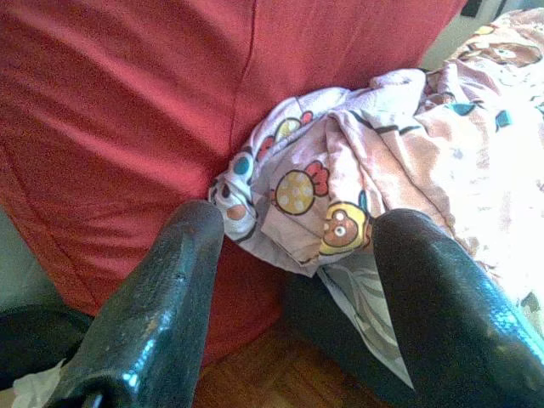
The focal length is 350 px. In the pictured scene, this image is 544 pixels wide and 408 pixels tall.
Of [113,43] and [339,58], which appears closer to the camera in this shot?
[113,43]

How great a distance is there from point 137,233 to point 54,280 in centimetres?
13.2

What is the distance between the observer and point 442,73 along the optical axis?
2.442 feet

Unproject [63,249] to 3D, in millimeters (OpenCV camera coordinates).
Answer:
(-254, 52, 409)

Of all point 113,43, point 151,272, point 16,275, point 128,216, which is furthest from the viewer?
point 16,275

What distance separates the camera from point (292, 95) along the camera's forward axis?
564 millimetres

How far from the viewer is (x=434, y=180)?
43.3 centimetres

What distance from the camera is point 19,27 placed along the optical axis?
229 millimetres

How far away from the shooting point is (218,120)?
1.451 feet

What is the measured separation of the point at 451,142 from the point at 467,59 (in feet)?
1.985

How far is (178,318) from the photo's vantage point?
60 millimetres

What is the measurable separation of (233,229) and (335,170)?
166 mm

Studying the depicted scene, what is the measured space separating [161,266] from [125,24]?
27.2 cm

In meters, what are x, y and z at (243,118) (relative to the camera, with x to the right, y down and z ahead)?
(-0.044, -0.126, 0.490)

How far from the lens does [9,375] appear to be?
55.5cm

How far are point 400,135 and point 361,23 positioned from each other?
19.2 centimetres

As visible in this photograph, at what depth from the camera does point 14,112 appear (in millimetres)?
267

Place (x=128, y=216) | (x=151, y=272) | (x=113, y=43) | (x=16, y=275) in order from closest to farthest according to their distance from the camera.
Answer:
(x=151, y=272) < (x=113, y=43) < (x=128, y=216) < (x=16, y=275)

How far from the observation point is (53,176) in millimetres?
328

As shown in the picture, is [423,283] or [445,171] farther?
[445,171]

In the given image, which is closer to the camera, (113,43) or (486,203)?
(113,43)

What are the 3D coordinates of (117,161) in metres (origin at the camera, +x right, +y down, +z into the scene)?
(-0.161, -0.047, 0.350)

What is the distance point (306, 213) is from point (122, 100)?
26.4 cm
